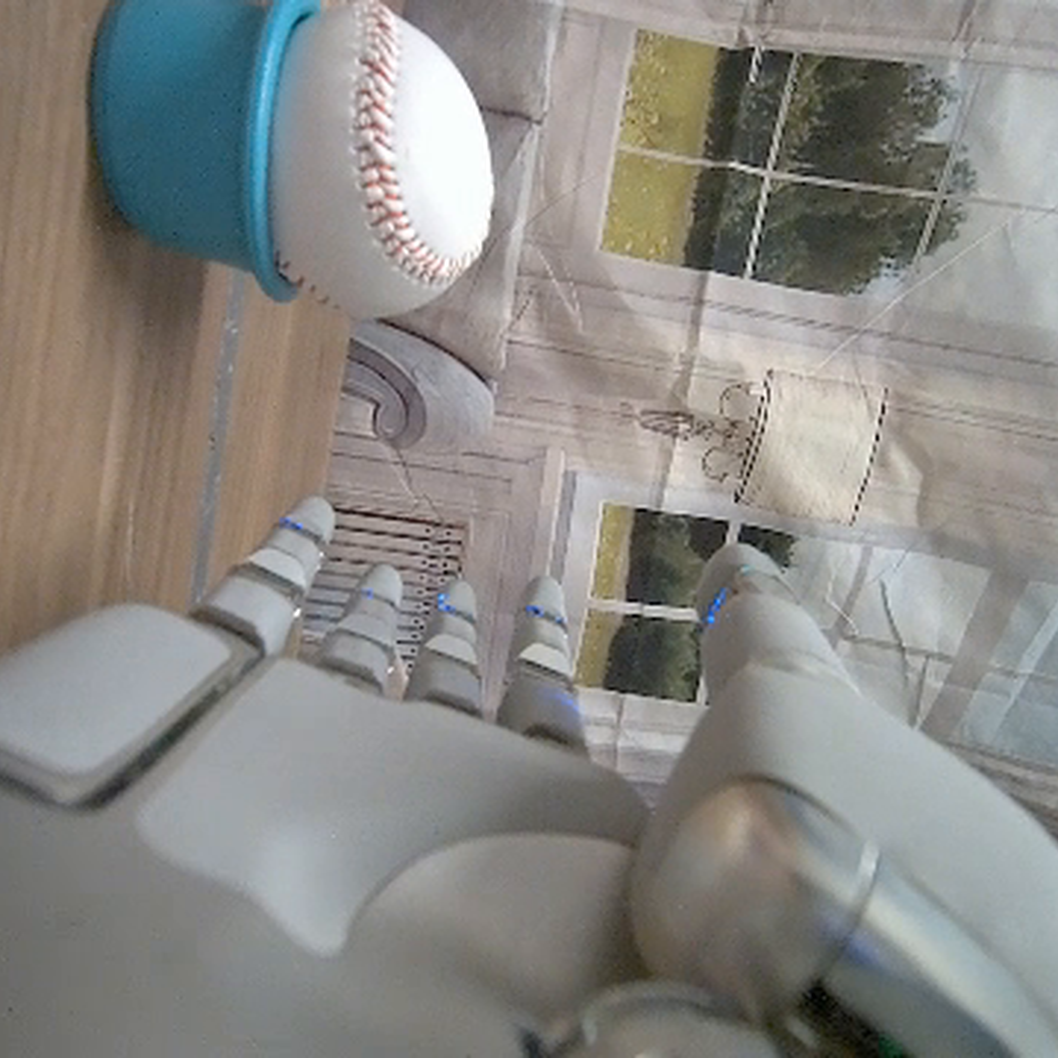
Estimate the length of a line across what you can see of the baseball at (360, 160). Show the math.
Physical span ~ 5.8 cm
Endpoints: (271, 160), (489, 160)
Span in the image = 489 - 271 = 218 px
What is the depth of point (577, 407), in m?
0.573
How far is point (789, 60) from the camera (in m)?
0.506
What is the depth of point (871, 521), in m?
0.594
